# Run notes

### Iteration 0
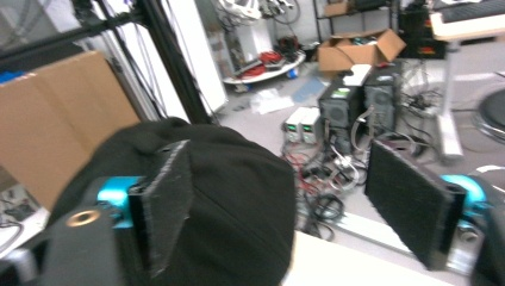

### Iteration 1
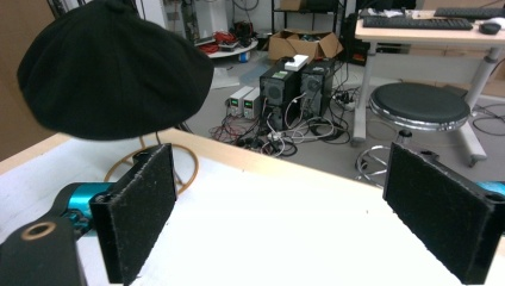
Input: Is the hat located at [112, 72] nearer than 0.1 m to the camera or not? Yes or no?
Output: no
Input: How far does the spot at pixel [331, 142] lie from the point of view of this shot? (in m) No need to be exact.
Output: Close to 1.6 m.
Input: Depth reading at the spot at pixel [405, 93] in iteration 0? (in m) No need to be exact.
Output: Roughly 1.9 m from the viewpoint.
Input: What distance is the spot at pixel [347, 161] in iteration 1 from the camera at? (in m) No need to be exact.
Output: Roughly 1.4 m.
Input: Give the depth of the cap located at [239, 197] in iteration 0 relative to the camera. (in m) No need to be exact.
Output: About 0.2 m from the camera.
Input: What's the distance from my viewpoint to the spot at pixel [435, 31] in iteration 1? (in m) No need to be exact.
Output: The spot at pixel [435, 31] in iteration 1 sits about 1.1 m away.
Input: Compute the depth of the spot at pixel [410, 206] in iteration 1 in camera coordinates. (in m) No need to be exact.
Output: I'd estimate 0.1 m.
